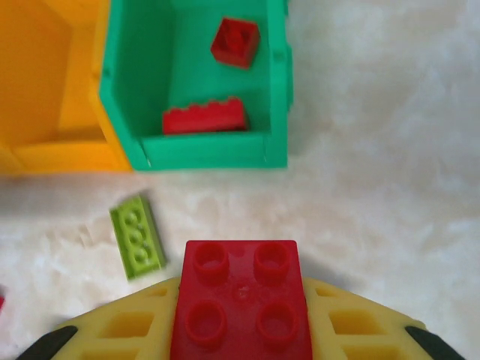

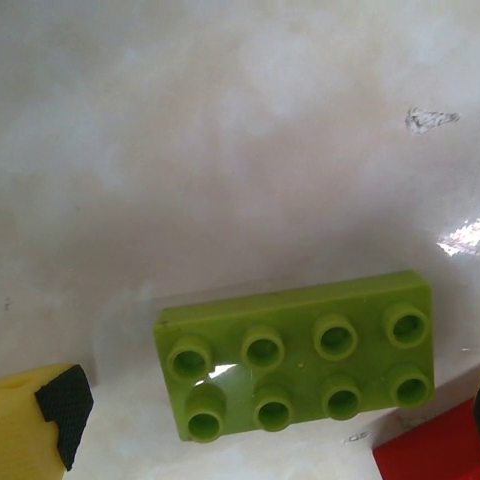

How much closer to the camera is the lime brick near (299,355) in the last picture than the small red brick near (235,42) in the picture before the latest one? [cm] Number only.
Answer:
14.9
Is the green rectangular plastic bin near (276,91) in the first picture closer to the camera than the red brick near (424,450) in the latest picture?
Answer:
No
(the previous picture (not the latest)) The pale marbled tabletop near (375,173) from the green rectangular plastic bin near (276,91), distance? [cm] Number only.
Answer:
10.5
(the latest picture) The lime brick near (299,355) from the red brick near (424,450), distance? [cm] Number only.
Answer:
4.4
